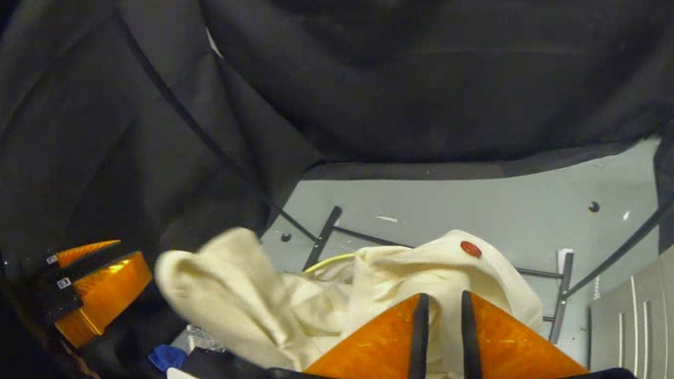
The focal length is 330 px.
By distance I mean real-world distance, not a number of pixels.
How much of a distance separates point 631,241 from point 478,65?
0.667 m

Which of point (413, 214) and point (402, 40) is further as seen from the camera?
point (413, 214)

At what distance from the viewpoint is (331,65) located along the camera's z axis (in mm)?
874

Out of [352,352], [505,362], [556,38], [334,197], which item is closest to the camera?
[505,362]

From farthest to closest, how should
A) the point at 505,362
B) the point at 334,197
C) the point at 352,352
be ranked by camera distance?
the point at 334,197, the point at 352,352, the point at 505,362

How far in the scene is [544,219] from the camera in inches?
36.37

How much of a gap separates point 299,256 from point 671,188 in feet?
4.988

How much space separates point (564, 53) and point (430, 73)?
15.83 inches

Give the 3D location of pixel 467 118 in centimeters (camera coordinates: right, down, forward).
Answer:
(42.0, -26.4, 93.9)

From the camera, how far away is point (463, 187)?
1.151m

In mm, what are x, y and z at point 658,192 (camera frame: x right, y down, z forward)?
(1153, 48, 703)

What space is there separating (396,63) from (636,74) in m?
0.769

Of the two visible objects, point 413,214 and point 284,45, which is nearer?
point 284,45

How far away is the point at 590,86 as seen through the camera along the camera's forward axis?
0.675 meters

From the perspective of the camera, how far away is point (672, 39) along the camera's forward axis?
39.9 centimetres

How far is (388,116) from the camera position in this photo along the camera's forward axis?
101.1 centimetres

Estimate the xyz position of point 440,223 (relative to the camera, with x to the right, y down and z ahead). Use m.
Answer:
(0.373, 0.146, 1.106)

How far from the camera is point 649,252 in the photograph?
65.0cm

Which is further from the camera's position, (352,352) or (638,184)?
(638,184)

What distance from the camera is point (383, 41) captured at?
762 mm

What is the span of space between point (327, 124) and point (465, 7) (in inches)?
25.62

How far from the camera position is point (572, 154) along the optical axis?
3.084 ft

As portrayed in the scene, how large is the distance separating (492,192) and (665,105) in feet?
2.587
